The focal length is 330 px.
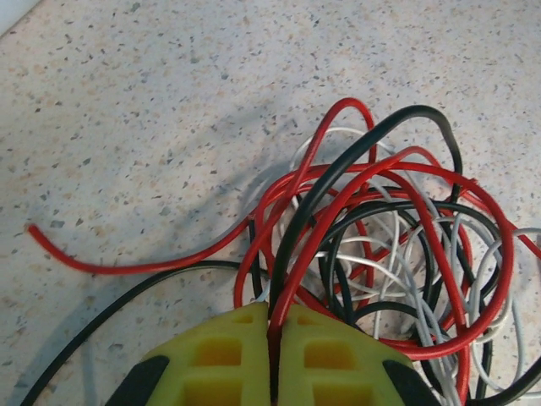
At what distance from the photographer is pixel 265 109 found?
16.7 cm

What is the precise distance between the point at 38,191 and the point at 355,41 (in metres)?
0.185

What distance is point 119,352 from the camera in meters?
0.115

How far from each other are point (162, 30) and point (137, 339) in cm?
14.9

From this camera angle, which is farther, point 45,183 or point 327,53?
point 327,53

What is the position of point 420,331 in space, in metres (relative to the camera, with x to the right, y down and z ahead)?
(0.056, 0.048, 0.122)

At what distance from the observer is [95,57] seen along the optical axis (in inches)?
6.12

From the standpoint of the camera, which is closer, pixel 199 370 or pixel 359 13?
pixel 199 370

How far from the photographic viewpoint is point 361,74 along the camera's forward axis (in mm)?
191

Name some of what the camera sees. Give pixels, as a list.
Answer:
- cables [397, 245]

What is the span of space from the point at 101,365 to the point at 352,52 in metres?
0.200

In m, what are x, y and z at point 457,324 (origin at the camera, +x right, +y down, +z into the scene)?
(0.056, 0.037, 0.098)

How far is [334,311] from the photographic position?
0.392 feet

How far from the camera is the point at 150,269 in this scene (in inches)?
4.93

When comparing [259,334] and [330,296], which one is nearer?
[259,334]

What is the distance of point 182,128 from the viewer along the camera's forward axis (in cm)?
15.2

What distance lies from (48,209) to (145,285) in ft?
0.160

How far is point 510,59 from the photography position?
0.228 m
